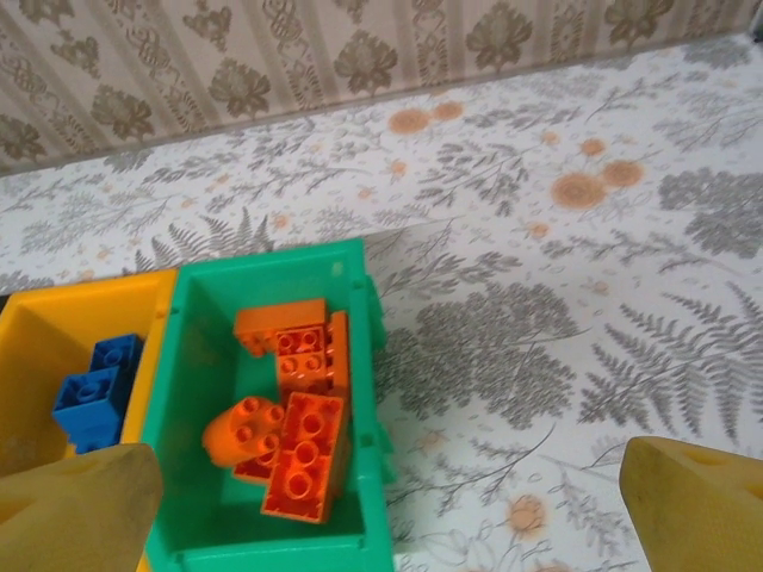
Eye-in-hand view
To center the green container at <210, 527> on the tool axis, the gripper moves 101 mm to the left and 168 mm down.
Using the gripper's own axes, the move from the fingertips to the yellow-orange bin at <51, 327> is 233 mm to the left, 91 mm down and 212 mm forward.
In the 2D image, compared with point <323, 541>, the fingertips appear higher.
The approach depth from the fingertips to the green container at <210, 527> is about 114 mm.
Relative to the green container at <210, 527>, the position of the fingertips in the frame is higher.
